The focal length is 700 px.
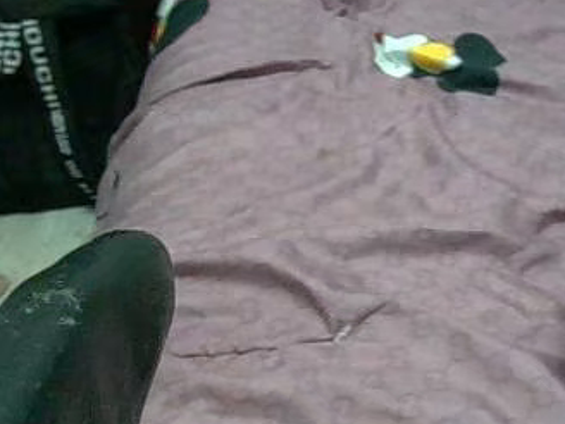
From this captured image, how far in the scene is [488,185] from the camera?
47.8 centimetres

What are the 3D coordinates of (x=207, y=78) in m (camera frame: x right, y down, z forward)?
(-0.064, -0.116, 0.621)

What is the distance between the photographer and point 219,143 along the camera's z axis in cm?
53.8

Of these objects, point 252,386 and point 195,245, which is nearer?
point 252,386

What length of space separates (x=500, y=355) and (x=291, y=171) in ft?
0.695

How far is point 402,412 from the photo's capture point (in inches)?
13.10

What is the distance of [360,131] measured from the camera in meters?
0.546

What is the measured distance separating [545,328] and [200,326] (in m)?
0.189

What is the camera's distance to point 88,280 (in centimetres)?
8.0

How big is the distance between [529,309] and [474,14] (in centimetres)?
41.3

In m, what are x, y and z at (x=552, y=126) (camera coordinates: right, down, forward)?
(0.213, -0.068, 0.541)

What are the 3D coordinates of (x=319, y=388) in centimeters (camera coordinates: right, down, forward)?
(1.8, 8.7, 34.7)

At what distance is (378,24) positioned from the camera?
0.682 metres

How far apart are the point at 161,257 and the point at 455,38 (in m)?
0.612

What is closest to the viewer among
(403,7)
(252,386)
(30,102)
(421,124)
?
(252,386)

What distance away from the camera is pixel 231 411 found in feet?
1.133

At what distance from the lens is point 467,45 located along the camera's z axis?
0.652m

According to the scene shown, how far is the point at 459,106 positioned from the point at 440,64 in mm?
63

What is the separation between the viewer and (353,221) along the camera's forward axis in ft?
1.465

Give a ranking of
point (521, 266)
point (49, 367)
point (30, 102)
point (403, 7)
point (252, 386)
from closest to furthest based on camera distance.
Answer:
point (49, 367)
point (252, 386)
point (521, 266)
point (403, 7)
point (30, 102)

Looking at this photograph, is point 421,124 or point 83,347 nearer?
point 83,347

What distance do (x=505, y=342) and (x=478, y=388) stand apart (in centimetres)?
3.7
